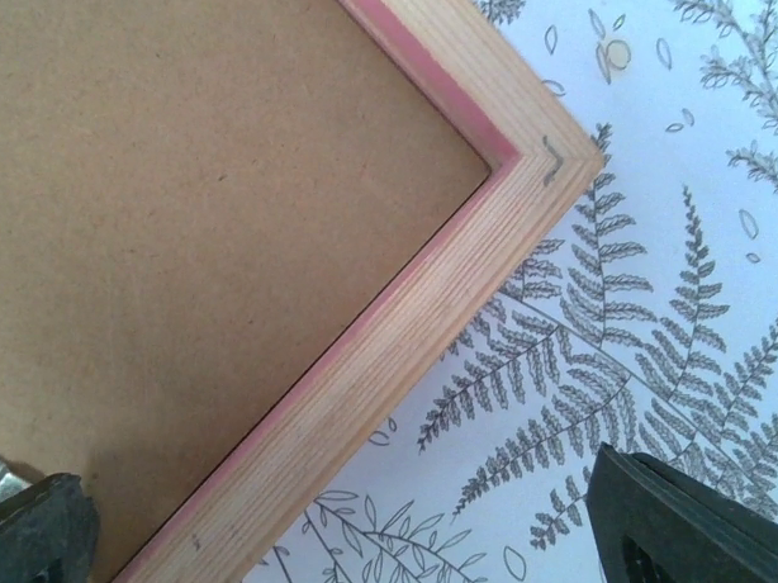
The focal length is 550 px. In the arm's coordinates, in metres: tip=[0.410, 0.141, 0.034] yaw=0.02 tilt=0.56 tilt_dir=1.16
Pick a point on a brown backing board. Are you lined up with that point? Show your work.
Brown backing board: at (124, 189)
Going straight down, the gripper lands at: (335, 495)
Gap right in the picture ≈ -0.039 m
Gap up in the picture ≈ 0.057 m
Picture right, in the arm's axes = (cos(yaw), sin(yaw)) = (cos(0.02), sin(0.02)) = (1.000, 0.020)
Picture up, in the arm's axes = (-sin(yaw), cos(yaw)) = (-0.020, 1.000)
Move = gap right × picture right + gap up × picture up = -0.039 × (1.000, 0.020) + 0.057 × (-0.020, 1.000) = (-0.040, 0.056) m
New position = tip + move = (0.410, 0.141) + (-0.040, 0.056) = (0.370, 0.197) m
Length of the move = √((-0.040)² + 0.056²) = 0.069 m
Lined up (within 0.02 m)? 0.069 ≥ 0.02, so no
